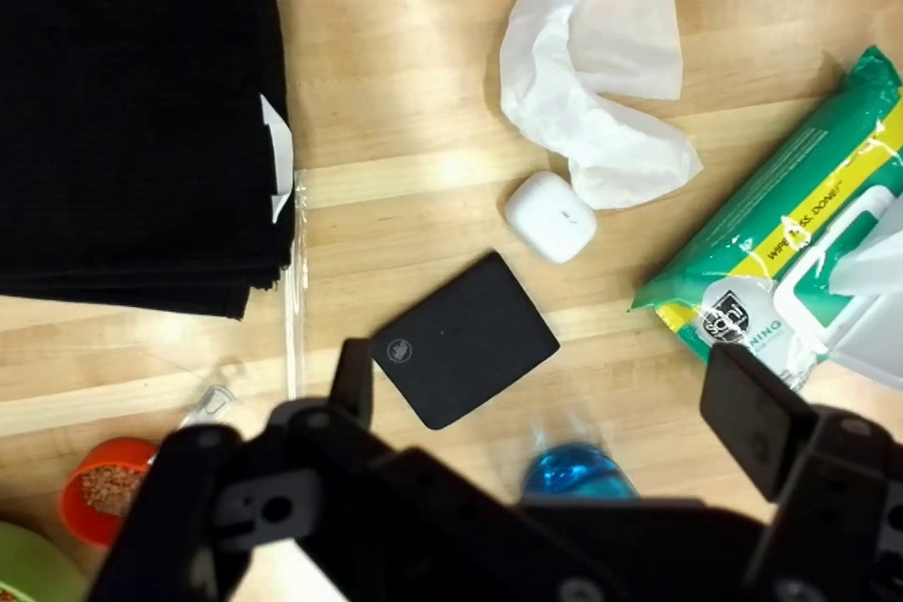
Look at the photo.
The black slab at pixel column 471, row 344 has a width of 118 mm.
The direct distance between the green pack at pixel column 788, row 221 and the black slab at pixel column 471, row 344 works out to 230 mm.
